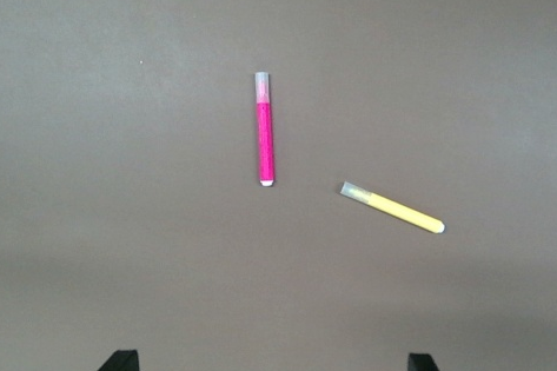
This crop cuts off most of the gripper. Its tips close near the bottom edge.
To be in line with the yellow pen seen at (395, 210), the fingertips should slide 11.9 cm to the right.
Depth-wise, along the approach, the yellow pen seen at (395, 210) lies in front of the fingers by 39.3 cm.
